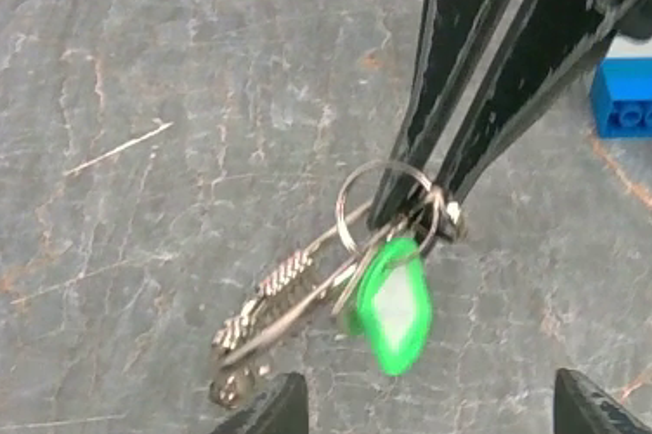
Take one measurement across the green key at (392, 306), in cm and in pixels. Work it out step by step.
Actual span ≈ 1.8 cm
Opposite edges: (356, 306), (430, 306)
Apparent span = 430 − 356 = 74 px
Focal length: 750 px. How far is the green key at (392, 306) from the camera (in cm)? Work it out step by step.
Depth = focal length × actual span ÷ apparent span = 750 × 1.8 ÷ 74 = 18.2 cm
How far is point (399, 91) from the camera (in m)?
0.484
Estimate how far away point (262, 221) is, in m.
0.420
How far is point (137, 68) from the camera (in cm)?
48.3
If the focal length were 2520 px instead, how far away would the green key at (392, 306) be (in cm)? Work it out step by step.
Depth = focal length × actual span ÷ apparent span = 2520 × 1.8 ÷ 74 = 61.3 cm
